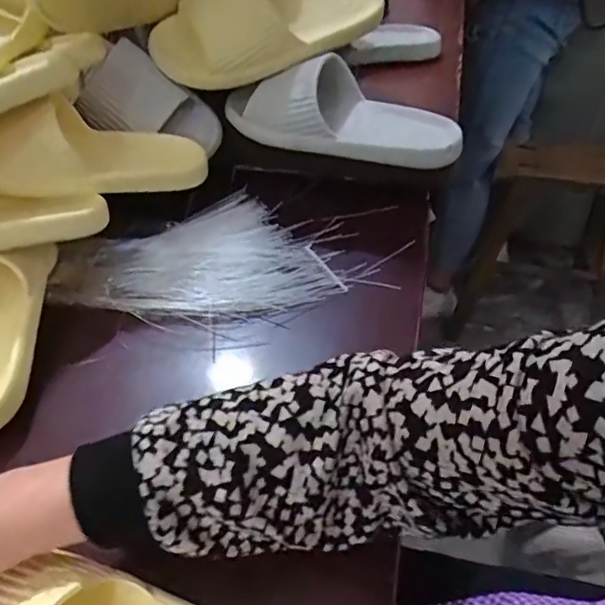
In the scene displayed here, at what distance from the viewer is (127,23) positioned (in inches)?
24.32

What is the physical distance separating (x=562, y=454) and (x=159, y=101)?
0.53 m

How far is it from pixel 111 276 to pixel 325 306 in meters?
0.21

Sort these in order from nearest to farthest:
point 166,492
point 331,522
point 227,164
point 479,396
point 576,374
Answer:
point 576,374 → point 479,396 → point 166,492 → point 331,522 → point 227,164

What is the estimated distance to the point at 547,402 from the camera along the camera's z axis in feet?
0.81

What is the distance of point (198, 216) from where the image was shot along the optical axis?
0.61m

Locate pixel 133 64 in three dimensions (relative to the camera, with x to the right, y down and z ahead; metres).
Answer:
(-0.182, -0.256, 0.593)

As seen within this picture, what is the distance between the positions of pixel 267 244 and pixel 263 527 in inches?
12.73

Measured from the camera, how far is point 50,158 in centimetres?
50.2

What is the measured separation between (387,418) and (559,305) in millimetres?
1526

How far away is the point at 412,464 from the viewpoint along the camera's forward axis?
11.63 inches

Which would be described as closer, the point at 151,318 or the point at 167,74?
the point at 151,318

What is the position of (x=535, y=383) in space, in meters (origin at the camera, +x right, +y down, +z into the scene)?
(0.107, 0.037, 0.253)

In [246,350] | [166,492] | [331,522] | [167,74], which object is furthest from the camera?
[167,74]

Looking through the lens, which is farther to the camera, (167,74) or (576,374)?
(167,74)

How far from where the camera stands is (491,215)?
1452 millimetres

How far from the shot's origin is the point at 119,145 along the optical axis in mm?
558

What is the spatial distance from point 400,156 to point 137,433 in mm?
382

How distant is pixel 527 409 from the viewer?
25.1 cm

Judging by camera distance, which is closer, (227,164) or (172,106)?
(172,106)

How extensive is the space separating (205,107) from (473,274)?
3.568ft

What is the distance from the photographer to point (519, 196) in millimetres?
1351

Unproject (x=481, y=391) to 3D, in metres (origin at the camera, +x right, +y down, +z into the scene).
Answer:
(0.087, 0.043, 0.269)
